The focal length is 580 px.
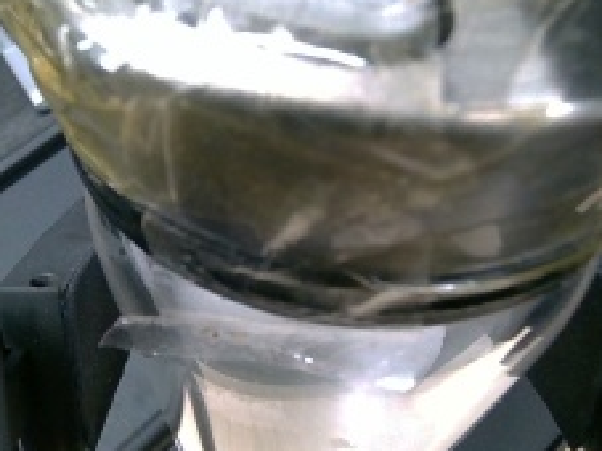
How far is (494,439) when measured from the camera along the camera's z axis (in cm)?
43.8

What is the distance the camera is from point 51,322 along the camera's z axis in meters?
0.072

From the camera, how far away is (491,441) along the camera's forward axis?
43.7cm

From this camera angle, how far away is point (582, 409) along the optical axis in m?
0.084

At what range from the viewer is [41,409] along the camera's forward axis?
7.6 cm

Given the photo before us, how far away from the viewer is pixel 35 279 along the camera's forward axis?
0.241ft

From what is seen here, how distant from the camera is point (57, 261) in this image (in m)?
0.077

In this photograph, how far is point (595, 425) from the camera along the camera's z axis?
8.2cm
